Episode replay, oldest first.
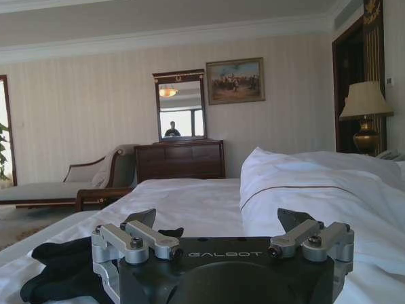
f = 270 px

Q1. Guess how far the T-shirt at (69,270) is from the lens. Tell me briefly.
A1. 0.54 m or so.

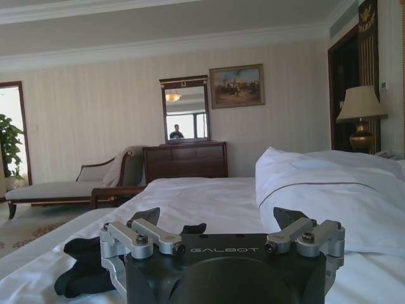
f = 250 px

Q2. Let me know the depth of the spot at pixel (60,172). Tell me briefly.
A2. I'd say 4.05 m.

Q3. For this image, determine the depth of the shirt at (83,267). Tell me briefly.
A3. Roughly 0.53 m from the viewpoint.

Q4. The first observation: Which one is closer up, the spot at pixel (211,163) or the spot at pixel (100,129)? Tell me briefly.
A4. The spot at pixel (211,163), by the look of it.

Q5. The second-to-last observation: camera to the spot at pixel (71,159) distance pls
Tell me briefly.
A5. Somewhere near 4.03 m.

